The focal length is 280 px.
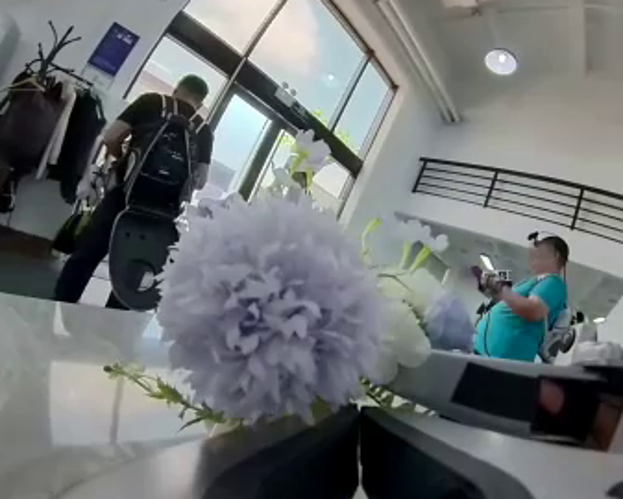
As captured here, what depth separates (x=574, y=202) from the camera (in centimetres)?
337.9

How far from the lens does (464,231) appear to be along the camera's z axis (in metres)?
4.648

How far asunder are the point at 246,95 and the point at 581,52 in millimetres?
5794

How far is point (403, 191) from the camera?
17.982 feet

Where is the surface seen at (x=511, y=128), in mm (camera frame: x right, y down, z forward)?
(3783, -2451, 4391)

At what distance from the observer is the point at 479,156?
4.733 metres

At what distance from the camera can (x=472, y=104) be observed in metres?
5.099

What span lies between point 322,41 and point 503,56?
9.588ft

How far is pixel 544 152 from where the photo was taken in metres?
3.864

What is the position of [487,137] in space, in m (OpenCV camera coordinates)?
(3.413, -2.306, 4.712)

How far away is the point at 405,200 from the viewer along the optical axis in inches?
217.76

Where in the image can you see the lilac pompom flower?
(274,307)

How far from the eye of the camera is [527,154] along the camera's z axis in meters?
4.080

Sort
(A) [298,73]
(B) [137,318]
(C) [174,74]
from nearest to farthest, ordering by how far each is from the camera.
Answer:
(B) [137,318] → (C) [174,74] → (A) [298,73]

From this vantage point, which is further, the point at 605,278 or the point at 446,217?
the point at 446,217

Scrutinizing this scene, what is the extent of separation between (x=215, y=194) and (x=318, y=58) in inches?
102.59

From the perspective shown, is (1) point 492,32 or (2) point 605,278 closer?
(2) point 605,278

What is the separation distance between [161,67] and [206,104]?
0.667 metres
